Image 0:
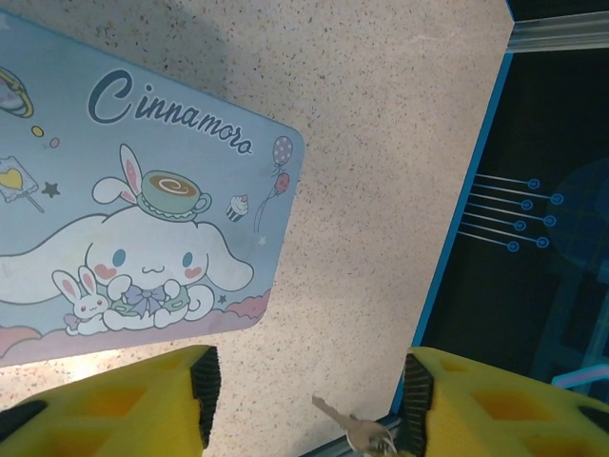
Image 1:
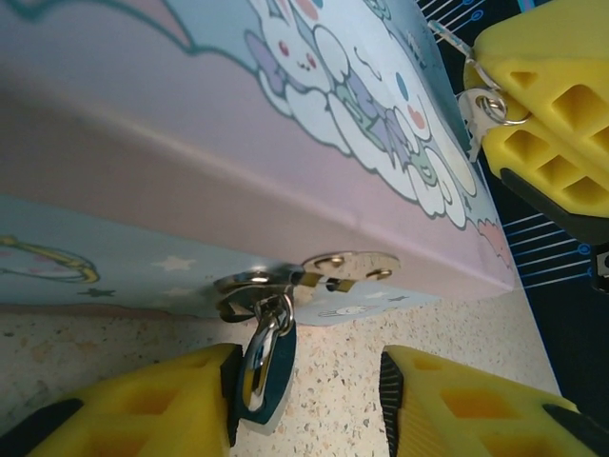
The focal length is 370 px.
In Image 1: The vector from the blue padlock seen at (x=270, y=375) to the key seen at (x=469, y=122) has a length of 3.8 inches.
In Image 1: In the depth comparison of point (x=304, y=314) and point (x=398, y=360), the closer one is point (x=398, y=360).
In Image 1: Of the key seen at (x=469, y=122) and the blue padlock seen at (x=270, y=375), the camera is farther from the key.
